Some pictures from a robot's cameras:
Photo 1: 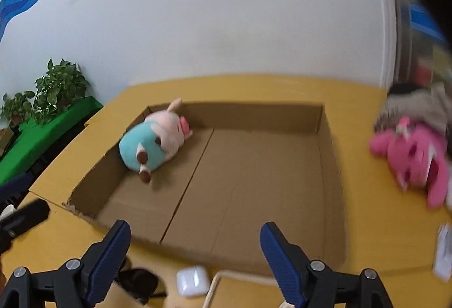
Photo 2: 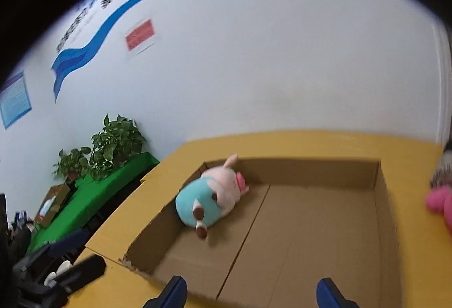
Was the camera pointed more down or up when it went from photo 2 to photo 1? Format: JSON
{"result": "down"}
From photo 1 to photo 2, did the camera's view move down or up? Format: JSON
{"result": "up"}
